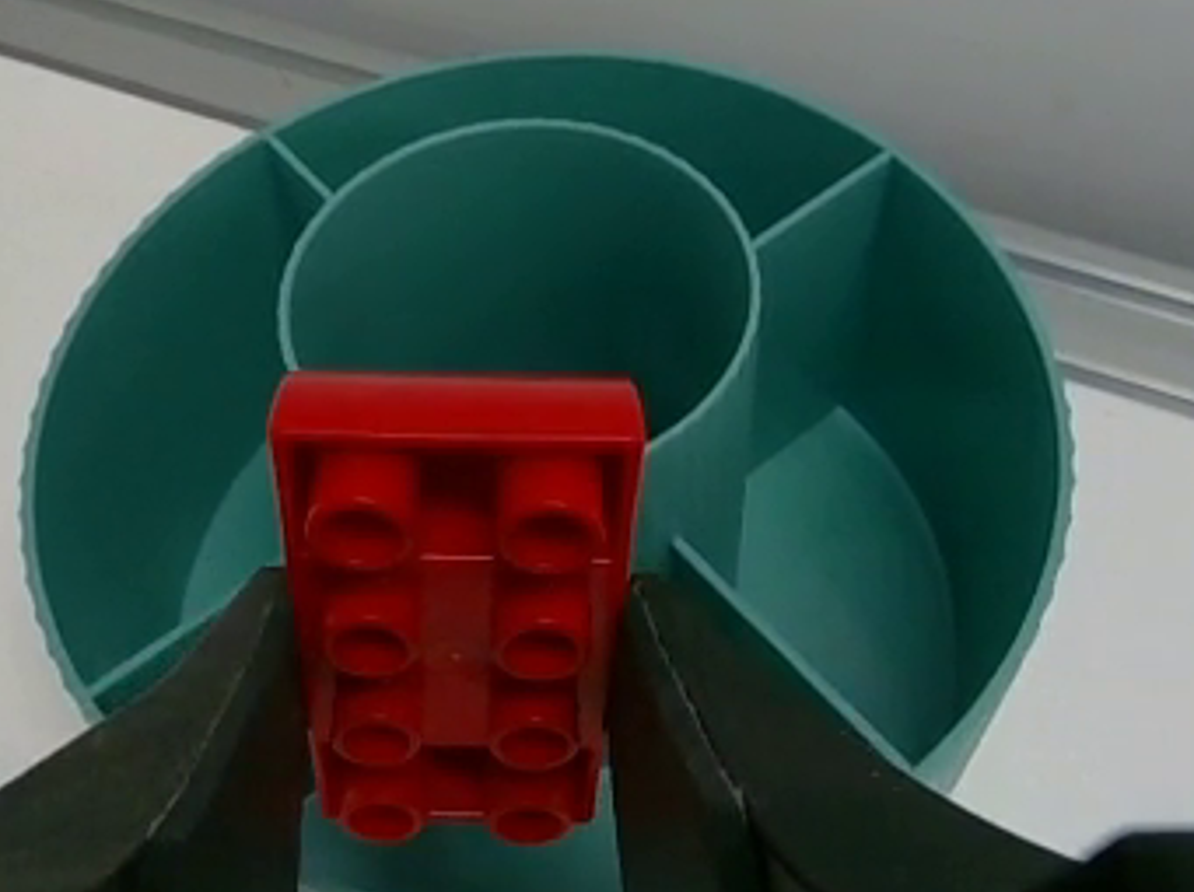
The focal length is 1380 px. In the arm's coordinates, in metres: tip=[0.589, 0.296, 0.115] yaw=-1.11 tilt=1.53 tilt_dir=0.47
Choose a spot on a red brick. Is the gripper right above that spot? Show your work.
Red brick: pixel (456, 662)
Where the gripper would land: (462, 615)
Offset right in the picture ~ 0.000 m
Offset up in the picture ~ -0.010 m
Picture right, in the arm's axes = (cos(yaw), sin(yaw)) = (cos(-1.11), sin(-1.11)) = (0.445, -0.896)
Picture up, in the arm's axes = (-sin(yaw), cos(yaw)) = (0.896, 0.445)
Move = offset right * picture right + offset up * picture up = 0.000 * (0.445, -0.896) + (-0.010) * (0.896, 0.445) = (-0.009, -0.004) m
Goal = tip + move = (0.589, 0.296) + (-0.009, -0.004) = (0.580, 0.292) m
Distance to move = sqrt((-0.009)**2 + (-0.004)**2) = 0.010 m
Lined up (within 0.02 m)? 0.010 < 0.02, so yes
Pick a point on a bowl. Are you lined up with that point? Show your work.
Bowl: pixel (936, 404)
Where the gripper would land: (462, 615)
Offset right in the picture ~ 0.073 m
Offset up in the picture ~ 0.070 m
Picture right, in the arm's axes = (cos(yaw), sin(yaw)) = (cos(-1.11), sin(-1.11)) = (0.445, -0.896)
Picture up, in the arm's axes = (-sin(yaw), cos(yaw)) = (0.896, 0.445)
Move = offset right * picture right + offset up * picture up = 0.073 * (0.445, -0.896) + 0.070 * (0.896, 0.445) = (0.095, -0.034) m
Goal = tip + move = (0.589, 0.296) + (0.095, -0.034) = (0.684, 0.262) m
Distance to move = sqrt(0.095**2 + (-0.034)**2) = 0.101 m
Lined up (within 0.02 m)? 0.101 >= 0.02, so no
